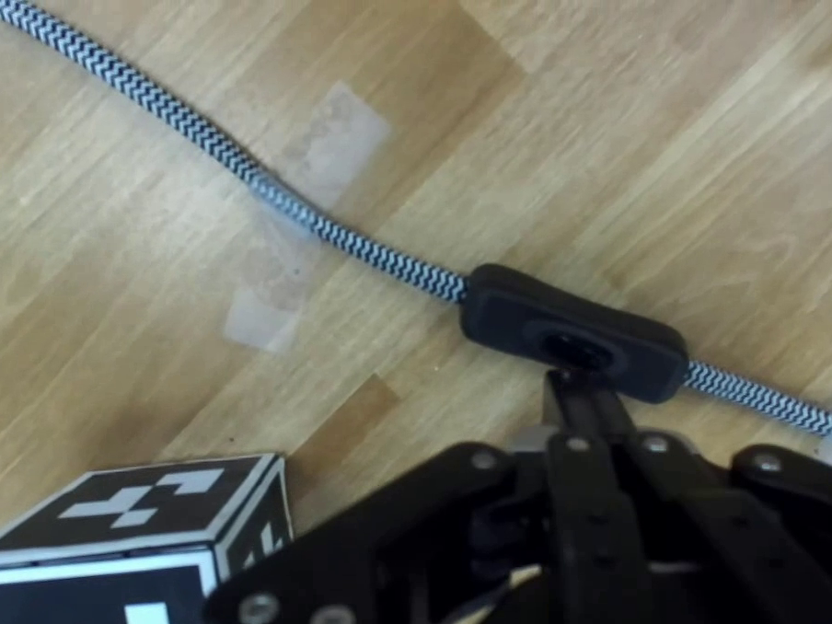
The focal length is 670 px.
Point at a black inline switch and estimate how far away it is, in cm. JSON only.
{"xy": [523, 318], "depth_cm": 16.4}
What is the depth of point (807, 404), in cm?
18.2
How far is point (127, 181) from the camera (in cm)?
17.3
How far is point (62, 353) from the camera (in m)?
0.179
